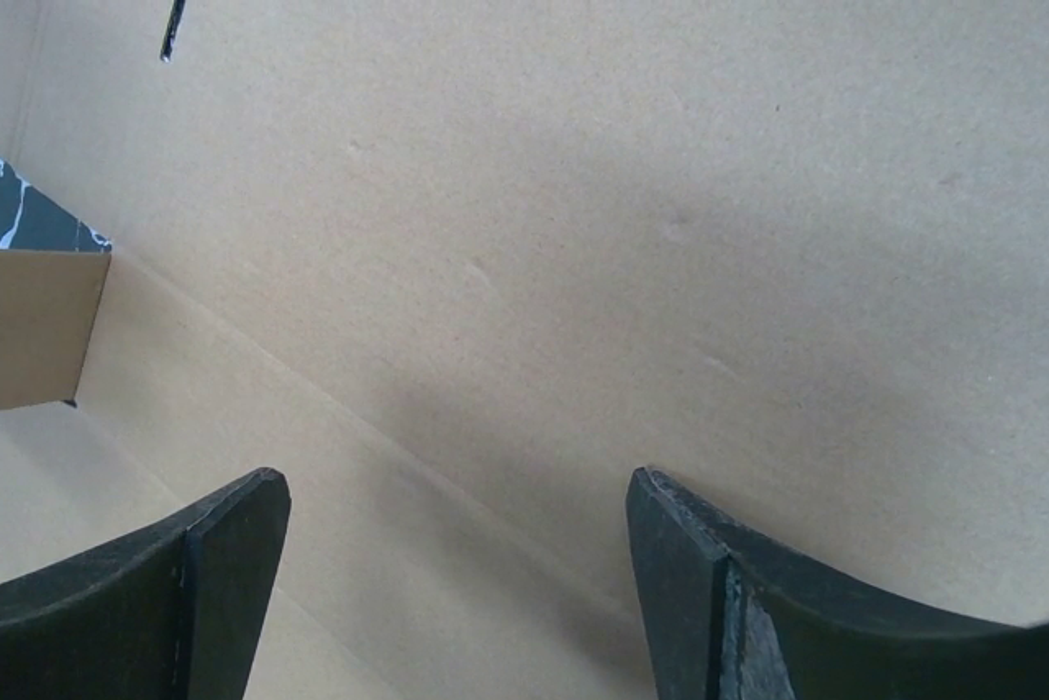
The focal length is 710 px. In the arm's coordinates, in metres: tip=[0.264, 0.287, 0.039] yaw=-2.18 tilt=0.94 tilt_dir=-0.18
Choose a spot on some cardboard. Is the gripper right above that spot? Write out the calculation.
Cardboard: pixel (4, 312)
Where the gripper would land: (503, 470)
Error right in the image ~ -0.150 m
Error up in the image ~ 0.042 m
Image right, in the arm's axes = (cos(yaw), sin(yaw)) = (cos(-2.18), sin(-2.18)) = (-0.572, -0.820)
Image up, in the arm's axes = (-sin(yaw), cos(yaw)) = (0.820, -0.572)
Move = error right * image right + error up * image up = -0.150 * (-0.572, -0.820) + 0.042 * (0.820, -0.572) = (0.120, 0.099) m
Target = tip + move = (0.264, 0.287) + (0.120, 0.099) = (0.384, 0.386) m
Distance to move = sqrt(0.120**2 + 0.099**2) = 0.156 m
Lined up (within 0.02 m)? 0.156 >= 0.02, so no
